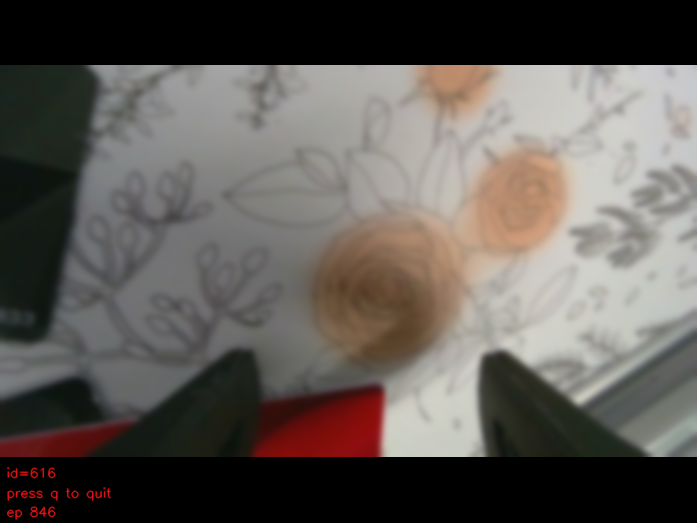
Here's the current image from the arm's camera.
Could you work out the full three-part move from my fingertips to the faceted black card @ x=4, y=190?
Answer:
left: 65 millimeters / up: 44 millimeters / back: 2 millimeters
